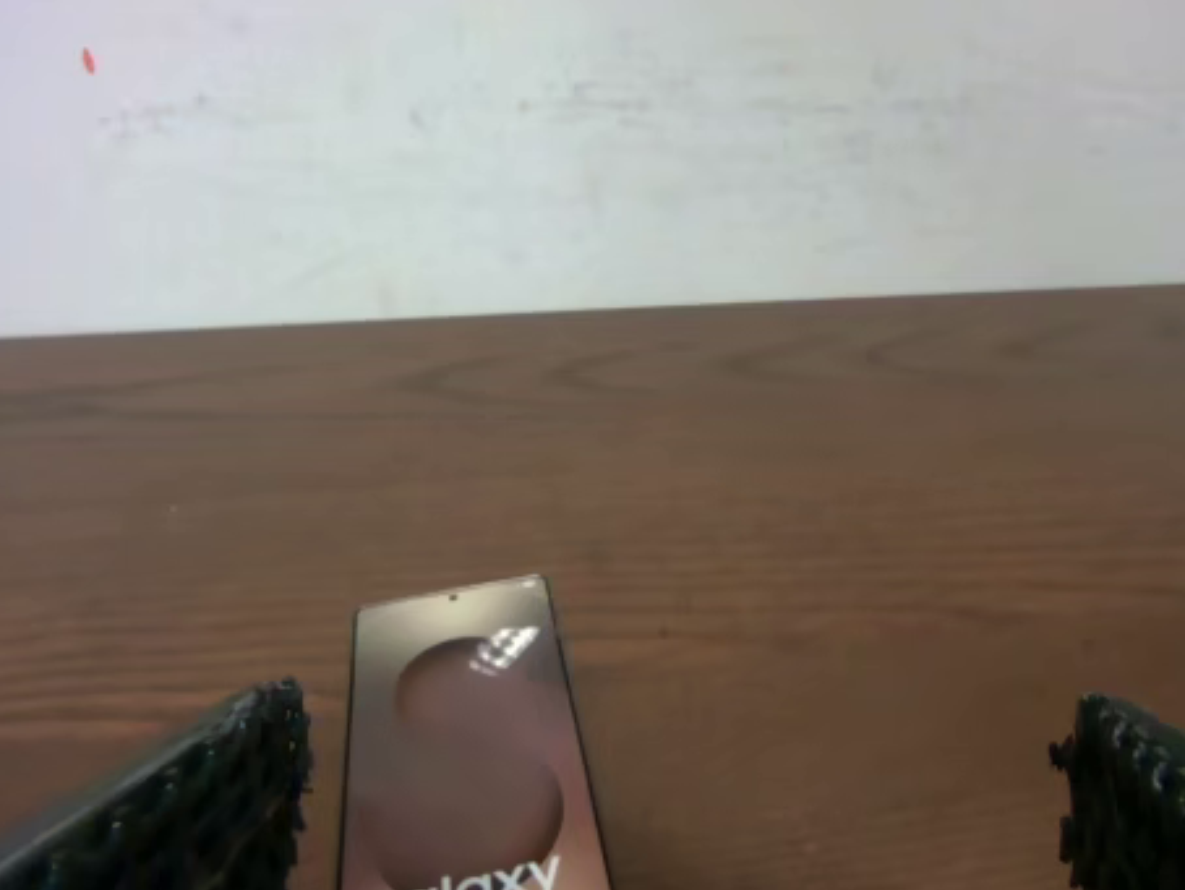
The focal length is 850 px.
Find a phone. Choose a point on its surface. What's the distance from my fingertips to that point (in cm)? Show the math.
Where the fingertips would meet: at (698, 741), depth ≈ 9.5 cm
Phone: at (471, 833), depth ≈ 26.0 cm
Ahead = object depth − fingertip depth = 26.0 − 9.5 = 16.5 cm
Right of the fingertips ≈ -7.2 cm
Down from the fingertips ≈ 8.7 cm
Distance = √(ahead² + right² + down²) = √(16.5² + (-7.2)² + 8.7²) = 20.0 cm
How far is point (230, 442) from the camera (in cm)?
44.4
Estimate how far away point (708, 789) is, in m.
0.281
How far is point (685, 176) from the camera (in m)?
0.579
